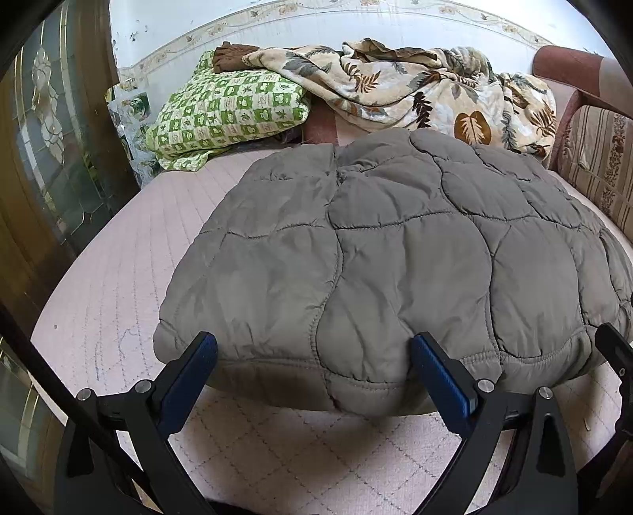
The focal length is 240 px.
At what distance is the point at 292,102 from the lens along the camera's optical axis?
0.470 metres

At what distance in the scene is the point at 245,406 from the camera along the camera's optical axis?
0.156 metres

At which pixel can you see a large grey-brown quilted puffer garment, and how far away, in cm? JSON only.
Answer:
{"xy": [395, 253], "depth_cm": 13.6}

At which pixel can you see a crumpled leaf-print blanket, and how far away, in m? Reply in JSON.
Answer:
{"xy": [427, 91], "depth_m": 0.475}

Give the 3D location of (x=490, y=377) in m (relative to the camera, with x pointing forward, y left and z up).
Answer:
(0.096, -0.094, -0.060)

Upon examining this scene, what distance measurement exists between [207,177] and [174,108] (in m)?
0.296

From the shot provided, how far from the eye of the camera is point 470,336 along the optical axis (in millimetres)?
101

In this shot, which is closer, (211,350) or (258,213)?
(211,350)

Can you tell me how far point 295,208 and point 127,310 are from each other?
24.7 cm

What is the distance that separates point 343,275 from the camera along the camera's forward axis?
137 millimetres

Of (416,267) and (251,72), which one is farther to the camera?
(251,72)

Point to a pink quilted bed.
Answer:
(99,285)

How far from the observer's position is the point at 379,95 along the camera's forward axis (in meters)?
0.497

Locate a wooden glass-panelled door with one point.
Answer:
(43, 158)

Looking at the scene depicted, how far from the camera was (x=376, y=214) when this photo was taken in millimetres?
161

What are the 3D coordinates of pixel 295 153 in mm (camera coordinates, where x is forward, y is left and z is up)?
(275, 25, 135)

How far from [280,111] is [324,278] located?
510 millimetres

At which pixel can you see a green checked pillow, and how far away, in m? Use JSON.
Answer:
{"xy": [229, 111], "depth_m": 0.495}

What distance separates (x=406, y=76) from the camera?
48.4cm

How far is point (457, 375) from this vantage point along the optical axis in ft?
0.235

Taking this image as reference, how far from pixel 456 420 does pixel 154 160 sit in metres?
1.132

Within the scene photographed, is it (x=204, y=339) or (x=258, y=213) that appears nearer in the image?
(x=204, y=339)
